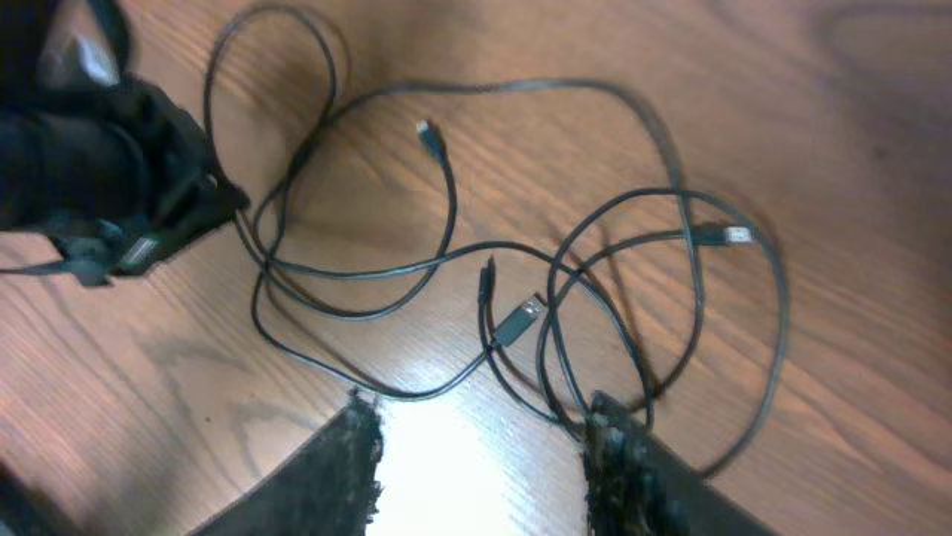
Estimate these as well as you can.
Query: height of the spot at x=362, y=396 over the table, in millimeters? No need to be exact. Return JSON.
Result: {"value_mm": 0}
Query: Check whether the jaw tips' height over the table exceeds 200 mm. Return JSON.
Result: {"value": true}
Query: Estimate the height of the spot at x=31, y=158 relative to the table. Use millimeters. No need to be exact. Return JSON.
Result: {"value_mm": 202}
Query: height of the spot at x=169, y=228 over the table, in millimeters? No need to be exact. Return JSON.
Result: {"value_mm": 131}
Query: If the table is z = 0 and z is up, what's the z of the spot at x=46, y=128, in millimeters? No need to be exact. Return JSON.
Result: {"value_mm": 197}
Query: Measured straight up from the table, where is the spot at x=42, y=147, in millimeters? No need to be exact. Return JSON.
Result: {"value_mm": 198}
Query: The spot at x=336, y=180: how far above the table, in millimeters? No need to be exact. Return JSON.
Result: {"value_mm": 0}
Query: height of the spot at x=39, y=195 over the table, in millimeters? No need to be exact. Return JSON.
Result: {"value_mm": 196}
